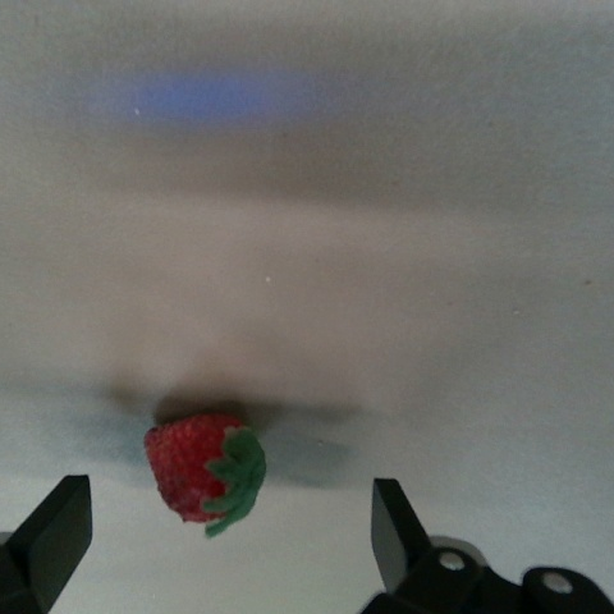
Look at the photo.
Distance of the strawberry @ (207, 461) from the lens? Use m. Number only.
0.131
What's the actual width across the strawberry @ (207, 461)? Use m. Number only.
0.030
